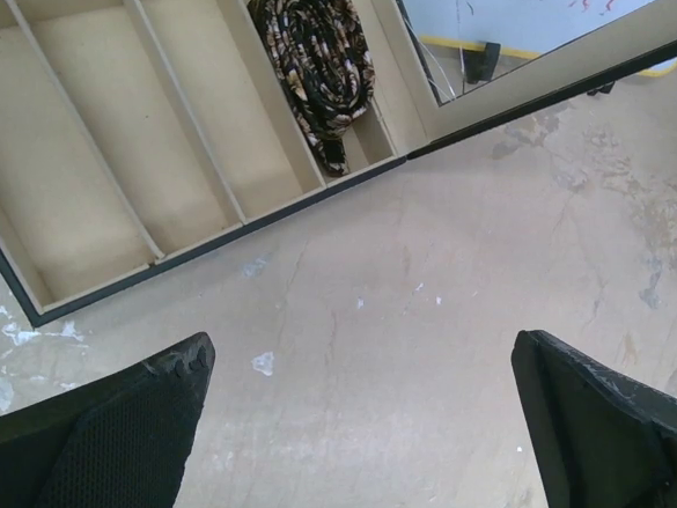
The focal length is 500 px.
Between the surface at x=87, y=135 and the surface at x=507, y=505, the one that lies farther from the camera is the surface at x=507, y=505.
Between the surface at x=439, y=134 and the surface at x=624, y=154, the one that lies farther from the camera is the surface at x=624, y=154.
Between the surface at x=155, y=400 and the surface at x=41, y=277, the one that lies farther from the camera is the surface at x=41, y=277.
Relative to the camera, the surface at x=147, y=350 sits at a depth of three hundred forty millimetres.
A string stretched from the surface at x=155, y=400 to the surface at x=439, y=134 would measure two hundred sixty-eight millimetres.
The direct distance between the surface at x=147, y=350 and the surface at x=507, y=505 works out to three hundred thirty-seven millimetres.
